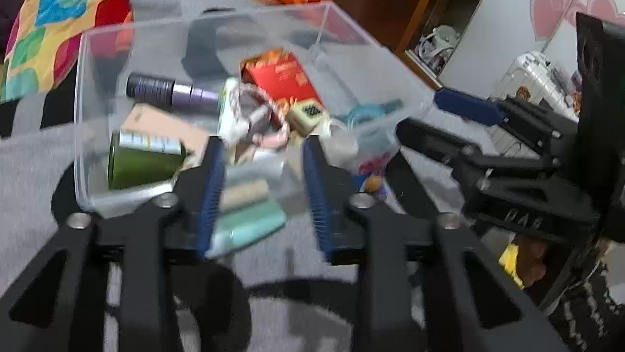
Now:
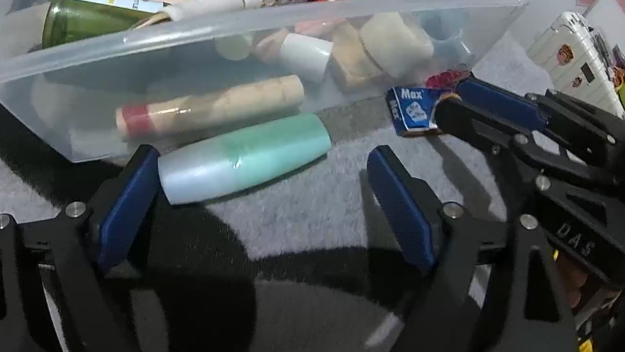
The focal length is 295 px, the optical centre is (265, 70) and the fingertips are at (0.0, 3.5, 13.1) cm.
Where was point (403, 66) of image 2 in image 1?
[336, 163]
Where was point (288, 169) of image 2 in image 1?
[262, 235]
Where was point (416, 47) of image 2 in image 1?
[344, 152]
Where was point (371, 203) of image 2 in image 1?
[317, 251]
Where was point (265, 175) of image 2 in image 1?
[249, 239]
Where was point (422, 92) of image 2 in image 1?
[355, 175]
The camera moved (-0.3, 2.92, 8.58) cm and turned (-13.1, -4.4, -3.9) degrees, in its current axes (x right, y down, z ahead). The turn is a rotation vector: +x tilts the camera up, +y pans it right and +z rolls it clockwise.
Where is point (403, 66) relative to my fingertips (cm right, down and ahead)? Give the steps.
Same point in image 1: (336, 163)
Lens distortion: too large to triangulate
Estimated depth ≈ 13.1 cm
Right of the camera ≈ 6.6 cm
Down from the camera ≈ -0.2 cm
Offset = (right, down, depth) - fingertips = (6.6, -0.2, 13.1) - (0.0, 3.5, 13.1) = (6.6, -3.7, 0.0) cm
Would the fingertips close on that exact spot? no
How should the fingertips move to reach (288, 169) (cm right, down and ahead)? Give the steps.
Same point in image 1: (262, 235)
Lens distortion: too large to triangulate
Estimated depth ≈ 11.7 cm
Right of the camera ≈ 0.9 cm
Down from the camera ≈ 4.1 cm
Offset = (right, down, depth) - fingertips = (0.9, 4.1, 11.7) - (0.0, 3.5, 13.1) = (0.9, 0.6, -1.4) cm
Would the fingertips close on that exact spot? yes
